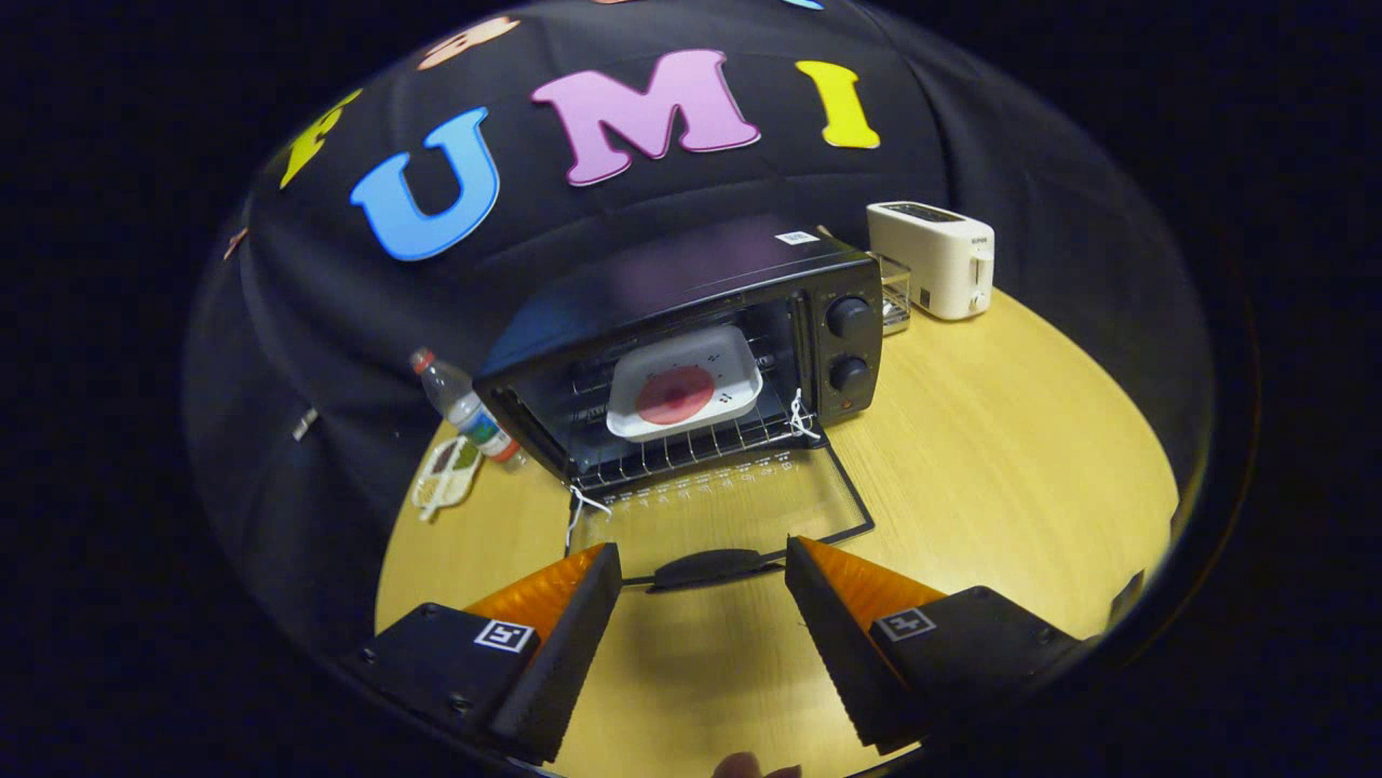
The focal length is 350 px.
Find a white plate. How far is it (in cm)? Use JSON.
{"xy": [713, 349], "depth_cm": 37.7}
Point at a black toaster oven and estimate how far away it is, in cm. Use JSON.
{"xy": [756, 279], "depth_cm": 23.1}
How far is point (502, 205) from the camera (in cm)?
46.0
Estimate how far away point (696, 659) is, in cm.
21.1
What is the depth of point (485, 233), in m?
0.485
